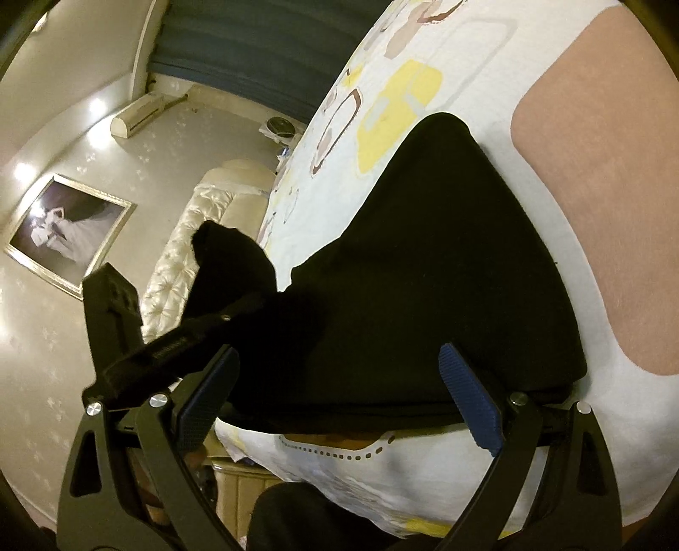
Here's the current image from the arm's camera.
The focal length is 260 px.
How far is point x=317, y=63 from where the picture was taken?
~209 cm
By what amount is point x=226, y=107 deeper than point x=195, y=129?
~37 cm
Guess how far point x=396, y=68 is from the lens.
~35 cm
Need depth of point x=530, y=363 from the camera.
~7 cm
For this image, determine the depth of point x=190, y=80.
~213 cm
